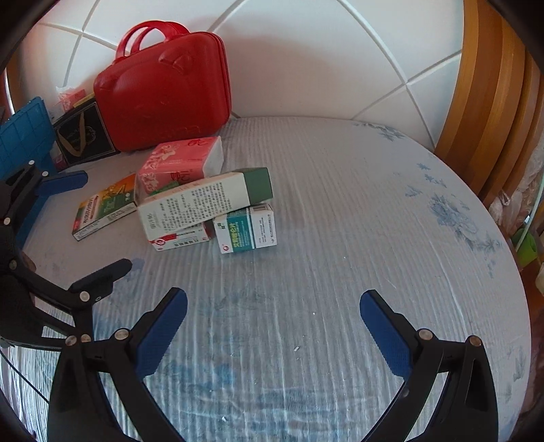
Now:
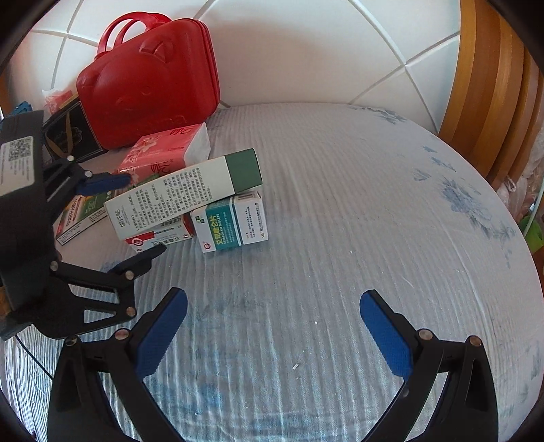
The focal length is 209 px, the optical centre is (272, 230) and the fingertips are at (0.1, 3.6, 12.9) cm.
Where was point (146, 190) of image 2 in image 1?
[175, 199]
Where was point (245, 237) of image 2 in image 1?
[257, 242]
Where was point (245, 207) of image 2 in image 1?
[259, 217]
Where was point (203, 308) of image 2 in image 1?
[220, 300]
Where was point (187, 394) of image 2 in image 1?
[203, 374]
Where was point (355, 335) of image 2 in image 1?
[346, 325]
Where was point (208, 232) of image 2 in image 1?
[228, 237]
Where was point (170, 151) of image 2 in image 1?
[190, 161]
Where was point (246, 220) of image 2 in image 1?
[260, 228]
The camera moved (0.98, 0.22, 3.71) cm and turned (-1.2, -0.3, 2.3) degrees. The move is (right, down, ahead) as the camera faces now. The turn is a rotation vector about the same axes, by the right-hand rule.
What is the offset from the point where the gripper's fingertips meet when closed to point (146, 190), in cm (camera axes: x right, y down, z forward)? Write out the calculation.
In image 1: (175, 199)
Lens distortion: too large to triangulate
Depth ≈ 14.1 cm
Right of the camera ≈ -9.9 cm
Down from the camera ≈ -3.1 cm
From the fingertips = (right, down, depth) - fingertips = (-9.9, -3.1, 14.1) - (0.1, 3.6, 12.9) = (-10.0, -6.7, 1.2) cm
Between the fingers? no
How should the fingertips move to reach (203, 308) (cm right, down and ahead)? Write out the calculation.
In image 1: (220, 300)
Lens distortion: too large to triangulate
Depth ≈ 15.7 cm
Right of the camera ≈ -5.7 cm
Down from the camera ≈ 6.4 cm
From the fingertips = (right, down, depth) - fingertips = (-5.7, 6.4, 15.7) - (0.1, 3.6, 12.9) = (-5.8, 2.8, 2.8) cm
Between the fingers? no
